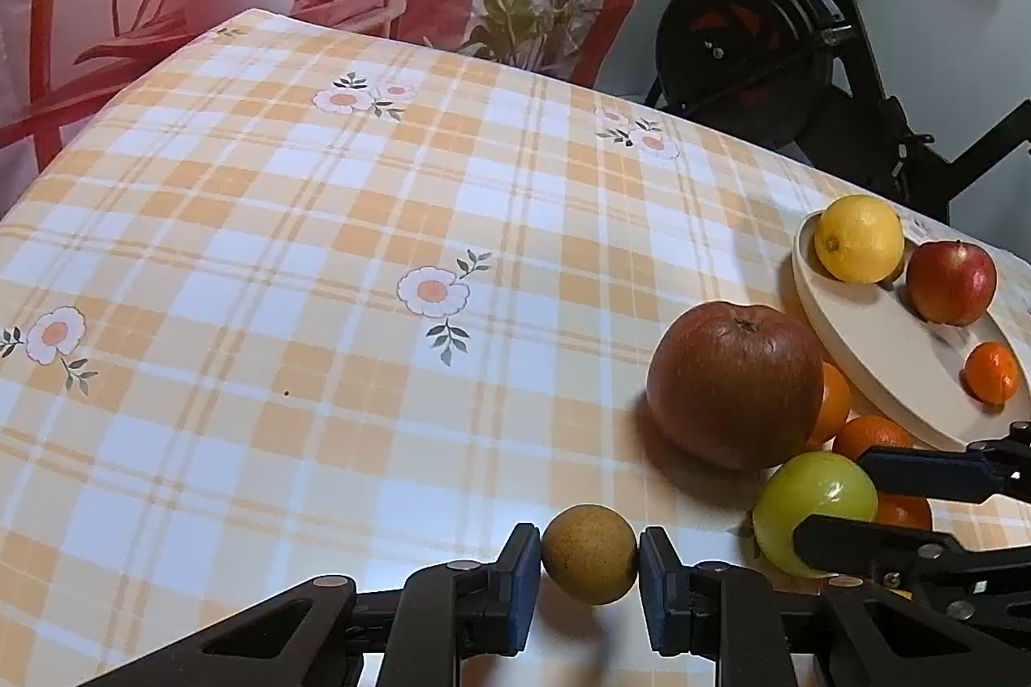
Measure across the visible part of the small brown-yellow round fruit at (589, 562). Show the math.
Real span ≈ 2.7 cm
Opposite edges: (589, 504), (589, 605)
Span in the image = 605 - 504 = 101 px
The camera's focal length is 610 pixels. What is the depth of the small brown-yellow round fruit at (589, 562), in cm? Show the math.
Depth = focal length × real span / span in the image = 610 × 2.7 / 101 = 16.3 cm
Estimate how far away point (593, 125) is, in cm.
39.2
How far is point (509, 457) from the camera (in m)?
0.21
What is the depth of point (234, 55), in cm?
32.9
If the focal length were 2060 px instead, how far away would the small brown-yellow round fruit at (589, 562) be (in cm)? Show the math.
Depth = focal length × real span / span in the image = 2060 × 2.7 / 101 = 55.1 cm
